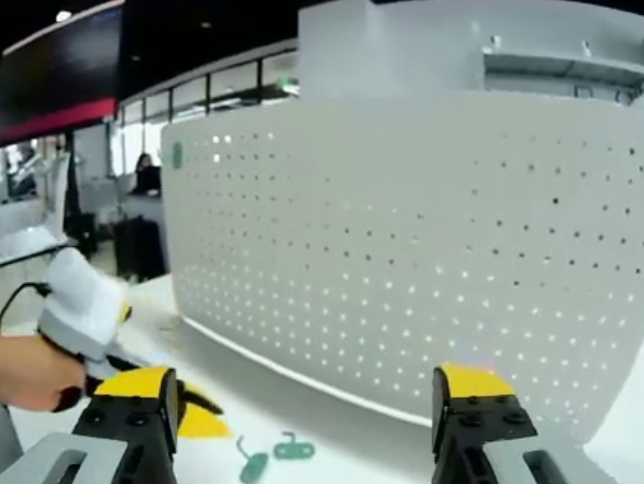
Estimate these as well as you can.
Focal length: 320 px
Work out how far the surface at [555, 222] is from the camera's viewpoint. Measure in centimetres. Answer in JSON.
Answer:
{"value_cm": 22.5}
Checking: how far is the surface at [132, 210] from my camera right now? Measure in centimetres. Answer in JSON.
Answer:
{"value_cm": 270.8}
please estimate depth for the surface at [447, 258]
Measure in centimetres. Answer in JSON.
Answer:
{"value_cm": 28.8}
